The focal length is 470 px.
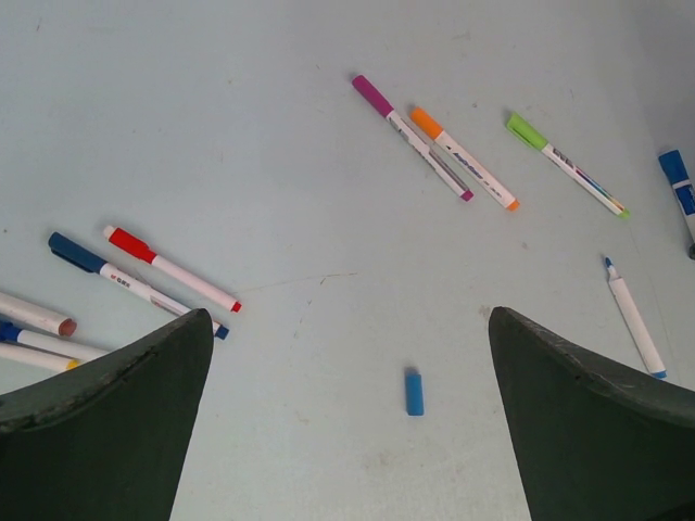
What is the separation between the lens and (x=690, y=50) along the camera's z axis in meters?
0.476

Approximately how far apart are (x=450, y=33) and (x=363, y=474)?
1.280ft

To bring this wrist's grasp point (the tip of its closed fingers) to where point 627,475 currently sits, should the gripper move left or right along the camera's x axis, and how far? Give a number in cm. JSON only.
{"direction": "right", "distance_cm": 4.4}

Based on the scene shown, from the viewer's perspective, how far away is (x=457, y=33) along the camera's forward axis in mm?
432

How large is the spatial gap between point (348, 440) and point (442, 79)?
31.8 centimetres

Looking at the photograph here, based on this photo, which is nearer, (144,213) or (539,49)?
(144,213)

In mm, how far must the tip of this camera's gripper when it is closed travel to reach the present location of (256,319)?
218

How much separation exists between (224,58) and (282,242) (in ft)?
0.539

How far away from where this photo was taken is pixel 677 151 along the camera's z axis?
1.424 feet

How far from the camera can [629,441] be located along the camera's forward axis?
0.072 m

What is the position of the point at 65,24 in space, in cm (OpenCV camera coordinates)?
(-22.4, -18.8, 37.3)

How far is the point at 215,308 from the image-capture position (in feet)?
1.149

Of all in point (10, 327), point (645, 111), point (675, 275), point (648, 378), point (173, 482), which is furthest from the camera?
point (645, 111)

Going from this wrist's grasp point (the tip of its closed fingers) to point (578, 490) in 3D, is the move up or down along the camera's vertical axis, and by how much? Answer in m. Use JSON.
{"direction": "down", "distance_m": 0.027}

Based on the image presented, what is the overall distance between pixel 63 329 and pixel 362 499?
0.244m

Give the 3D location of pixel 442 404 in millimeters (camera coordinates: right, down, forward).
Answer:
(75, 113, 365)

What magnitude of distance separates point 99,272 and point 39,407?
0.963ft

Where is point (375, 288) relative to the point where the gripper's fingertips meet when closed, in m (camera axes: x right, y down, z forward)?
(0.021, 0.004, 0.224)

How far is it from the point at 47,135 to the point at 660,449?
1.360 ft

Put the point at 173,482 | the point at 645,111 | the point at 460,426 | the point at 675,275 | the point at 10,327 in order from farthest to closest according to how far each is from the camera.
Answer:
the point at 645,111 > the point at 675,275 > the point at 460,426 > the point at 10,327 > the point at 173,482

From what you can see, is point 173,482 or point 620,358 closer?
point 173,482

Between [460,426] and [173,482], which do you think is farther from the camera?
[460,426]

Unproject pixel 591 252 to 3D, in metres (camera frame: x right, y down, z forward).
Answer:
(0.219, -0.007, 0.412)

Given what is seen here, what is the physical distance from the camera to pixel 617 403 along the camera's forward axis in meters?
0.075

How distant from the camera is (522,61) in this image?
1.439 feet

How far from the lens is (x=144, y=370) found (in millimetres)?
101

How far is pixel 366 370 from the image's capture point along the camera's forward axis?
0.360 meters
